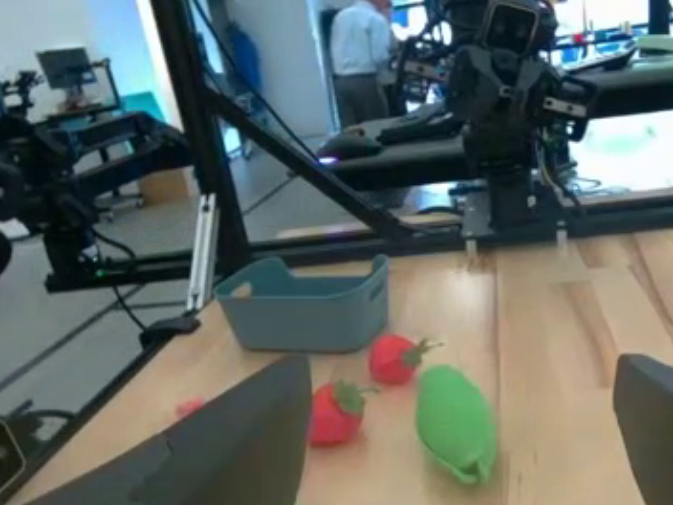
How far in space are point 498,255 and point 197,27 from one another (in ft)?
1.456

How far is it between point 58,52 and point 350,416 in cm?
510.9

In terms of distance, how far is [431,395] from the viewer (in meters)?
0.382

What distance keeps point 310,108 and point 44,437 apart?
4.755 metres

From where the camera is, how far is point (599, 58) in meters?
1.020

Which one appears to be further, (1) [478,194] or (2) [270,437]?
(1) [478,194]

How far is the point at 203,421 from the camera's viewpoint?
3.10 inches

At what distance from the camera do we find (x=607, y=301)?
0.544 metres

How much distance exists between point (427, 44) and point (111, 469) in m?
0.548

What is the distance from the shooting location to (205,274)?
756mm

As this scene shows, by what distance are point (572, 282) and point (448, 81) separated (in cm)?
23.1

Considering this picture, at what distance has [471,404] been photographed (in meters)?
0.366

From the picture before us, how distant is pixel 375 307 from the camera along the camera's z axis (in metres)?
0.556

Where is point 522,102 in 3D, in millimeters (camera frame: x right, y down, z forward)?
(161, -129, 522)

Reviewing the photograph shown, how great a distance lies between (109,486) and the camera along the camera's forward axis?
2.49 inches

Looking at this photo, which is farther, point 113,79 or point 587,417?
point 113,79

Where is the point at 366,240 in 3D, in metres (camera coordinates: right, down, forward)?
(0.041, -0.016, 0.812)

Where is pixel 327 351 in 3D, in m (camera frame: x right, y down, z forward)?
(-0.006, 0.088, 0.558)

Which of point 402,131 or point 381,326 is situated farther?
point 402,131

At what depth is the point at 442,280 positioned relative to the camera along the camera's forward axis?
672 millimetres

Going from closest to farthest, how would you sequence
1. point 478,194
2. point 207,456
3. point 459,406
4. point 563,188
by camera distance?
point 207,456
point 459,406
point 563,188
point 478,194

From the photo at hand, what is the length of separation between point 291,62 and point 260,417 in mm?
5159

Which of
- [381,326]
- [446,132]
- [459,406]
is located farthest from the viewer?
[446,132]
